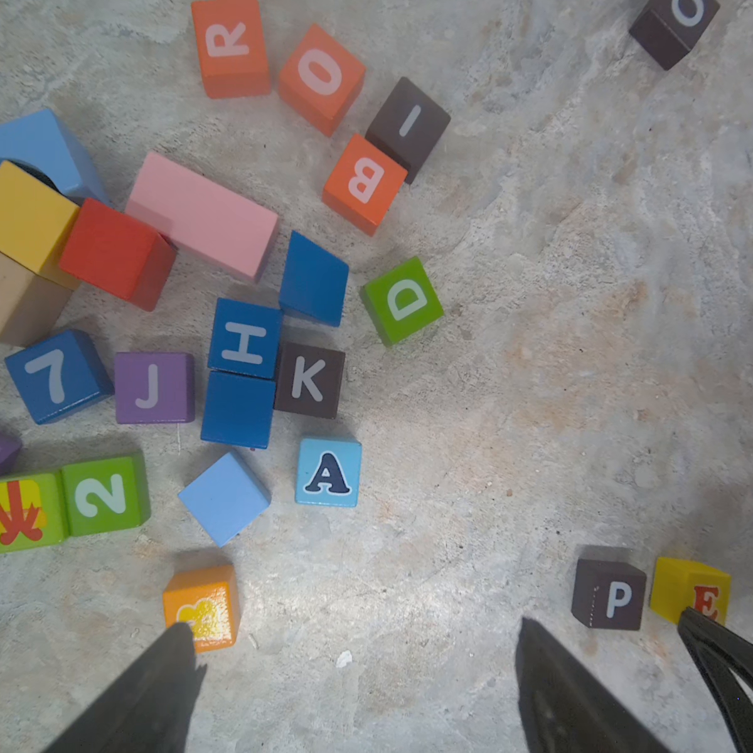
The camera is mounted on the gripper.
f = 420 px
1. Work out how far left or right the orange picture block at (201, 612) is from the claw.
That's 68 mm left.
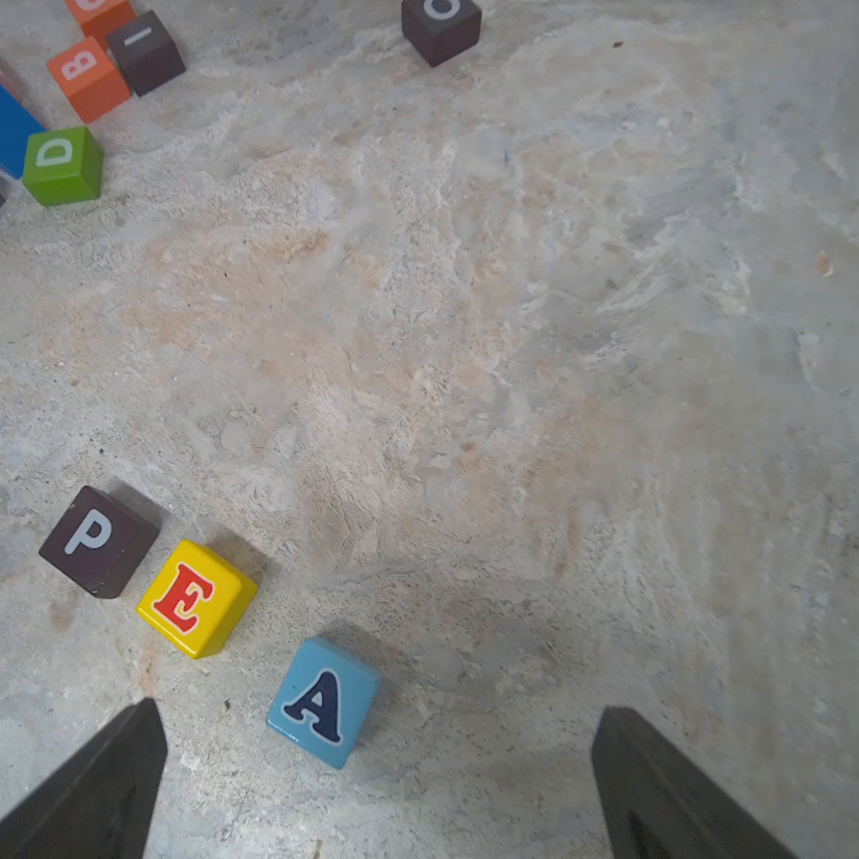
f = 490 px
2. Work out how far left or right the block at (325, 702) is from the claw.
That's 18 mm left.
